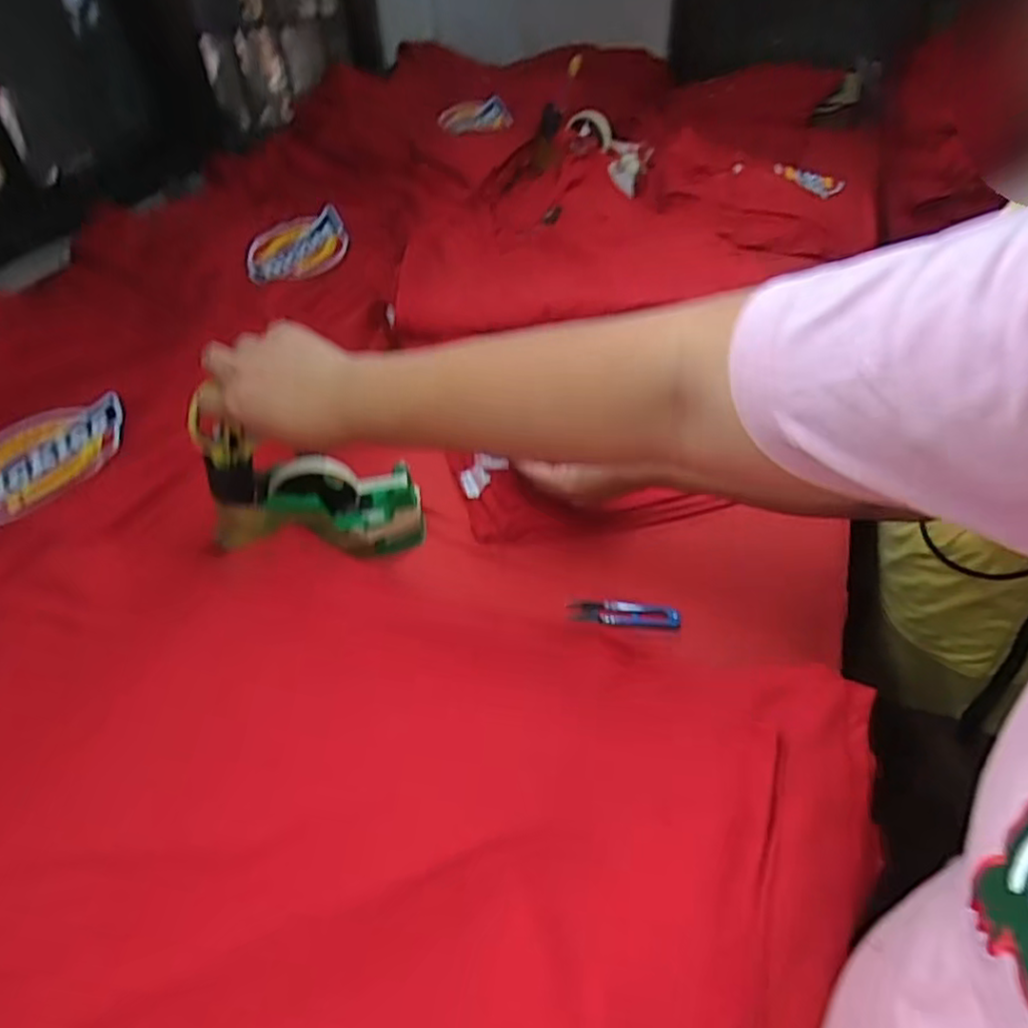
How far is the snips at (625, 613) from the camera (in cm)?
64.5
